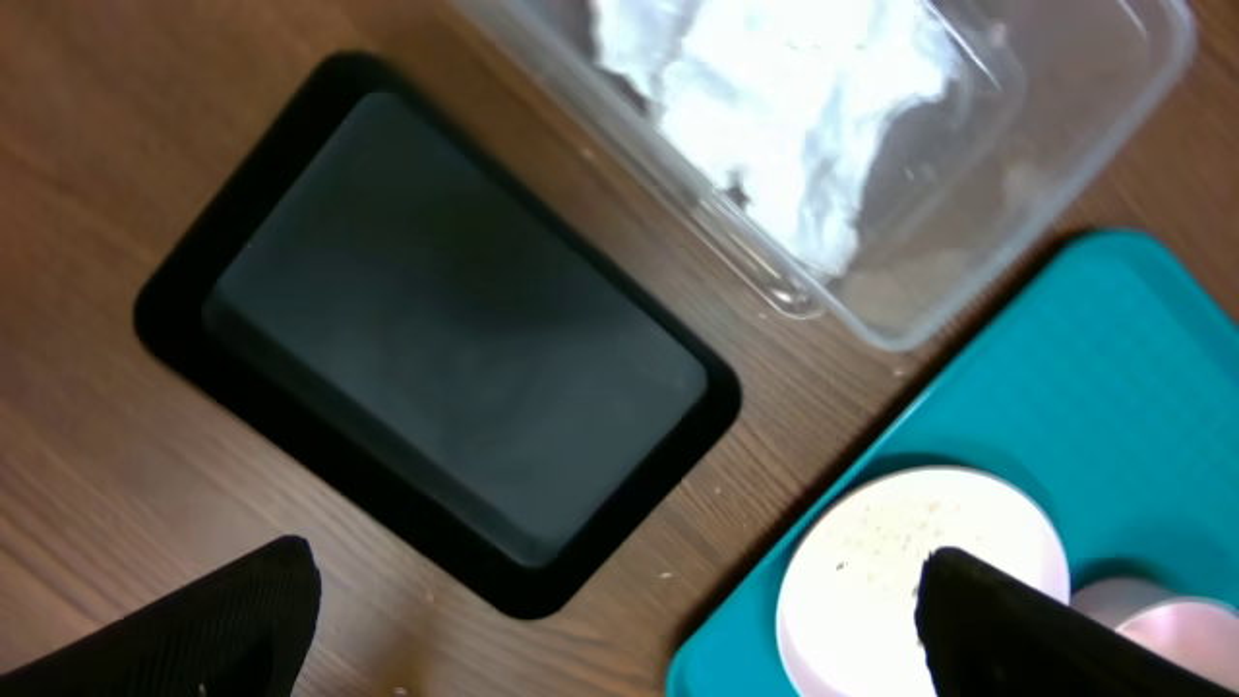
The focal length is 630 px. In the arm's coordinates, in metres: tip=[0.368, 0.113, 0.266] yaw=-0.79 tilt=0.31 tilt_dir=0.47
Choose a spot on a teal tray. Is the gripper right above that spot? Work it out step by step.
Teal tray: pixel (1081, 403)
Where the gripper would land: (576, 331)
Error right in the picture: about 0.317 m
Error up in the picture: about -0.044 m
Picture right, in the arm's axes = (cos(yaw), sin(yaw)) = (cos(-0.79), sin(-0.79)) = (0.704, -0.710)
Picture up, in the arm's axes = (-sin(yaw), cos(yaw)) = (0.710, 0.704)
Move = error right * picture right + error up * picture up = 0.317 * (0.704, -0.710) + (-0.044) * (0.710, 0.704) = (0.192, -0.256) m
Goal = tip + move = (0.368, 0.113) + (0.192, -0.256) = (0.560, -0.143) m
Length of the move = sqrt(0.192^2 + (-0.256)^2) = 0.320 m
Lined up (within 0.02 m)? 0.320 >= 0.02, so no
